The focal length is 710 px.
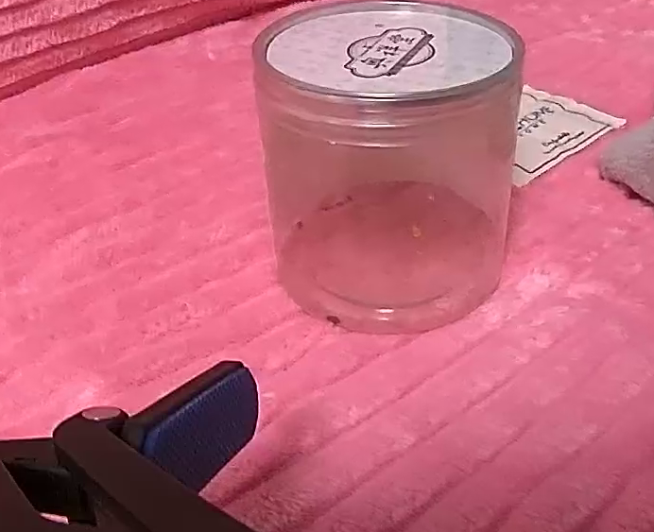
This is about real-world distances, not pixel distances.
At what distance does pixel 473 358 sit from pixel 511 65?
0.092 metres

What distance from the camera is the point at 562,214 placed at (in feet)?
0.891

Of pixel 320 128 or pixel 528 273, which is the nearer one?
pixel 320 128

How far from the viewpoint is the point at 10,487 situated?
0.263ft

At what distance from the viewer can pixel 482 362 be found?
0.709 feet

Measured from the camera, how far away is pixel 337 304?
231mm

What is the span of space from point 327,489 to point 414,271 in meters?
0.074

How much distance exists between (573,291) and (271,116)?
120 mm

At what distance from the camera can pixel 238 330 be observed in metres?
0.239

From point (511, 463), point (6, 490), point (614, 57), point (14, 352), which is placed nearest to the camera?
point (6, 490)

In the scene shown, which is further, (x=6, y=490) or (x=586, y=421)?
(x=586, y=421)

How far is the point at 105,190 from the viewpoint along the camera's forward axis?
12.53 inches

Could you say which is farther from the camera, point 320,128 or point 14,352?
point 14,352

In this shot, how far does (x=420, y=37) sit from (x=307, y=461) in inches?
5.12

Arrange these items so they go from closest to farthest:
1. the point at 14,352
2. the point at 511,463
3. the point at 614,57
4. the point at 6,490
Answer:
the point at 6,490
the point at 511,463
the point at 14,352
the point at 614,57

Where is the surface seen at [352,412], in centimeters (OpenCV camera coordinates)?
(0.7, 4.4, 20.6)

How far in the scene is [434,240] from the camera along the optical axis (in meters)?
0.212

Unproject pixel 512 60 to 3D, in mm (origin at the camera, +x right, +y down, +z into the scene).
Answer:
(53, -60, 191)

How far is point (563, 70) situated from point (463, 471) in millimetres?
279

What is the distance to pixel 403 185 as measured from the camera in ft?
0.651

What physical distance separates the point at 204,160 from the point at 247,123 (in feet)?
0.123

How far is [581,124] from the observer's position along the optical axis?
0.325m

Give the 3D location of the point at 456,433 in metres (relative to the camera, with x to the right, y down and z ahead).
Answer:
(0.036, 0.048, 0.195)
